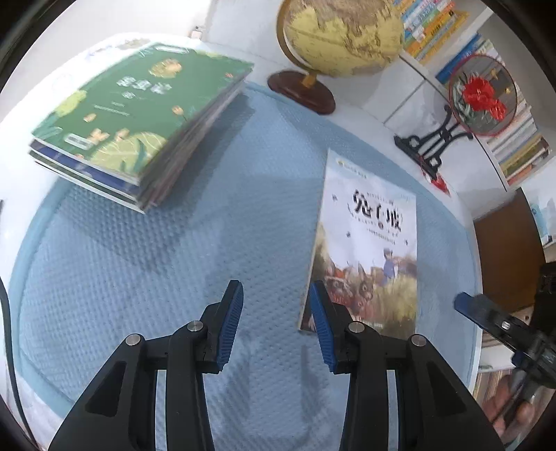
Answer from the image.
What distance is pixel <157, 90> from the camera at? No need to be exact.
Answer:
about 15 cm
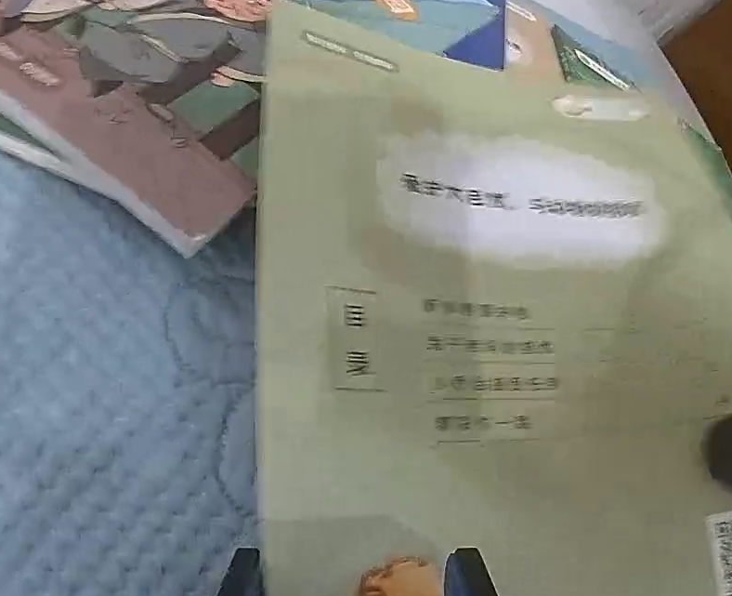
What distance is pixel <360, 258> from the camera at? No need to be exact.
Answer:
about 15 cm
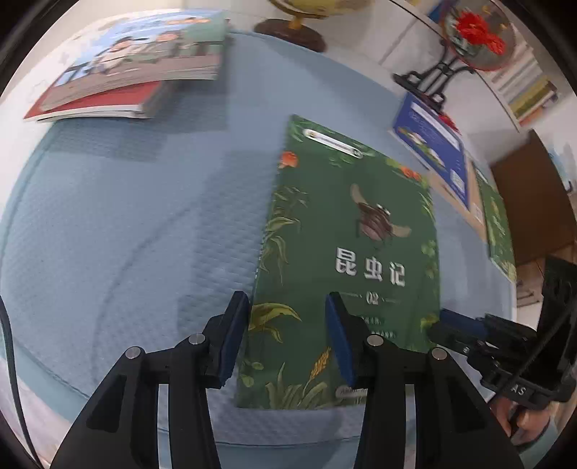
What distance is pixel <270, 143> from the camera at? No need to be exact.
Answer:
about 16 cm
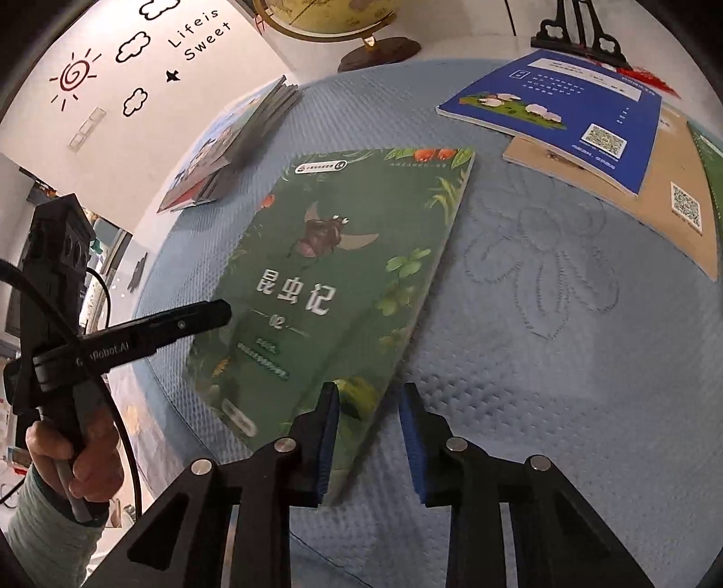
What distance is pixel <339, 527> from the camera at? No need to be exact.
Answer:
about 11 cm
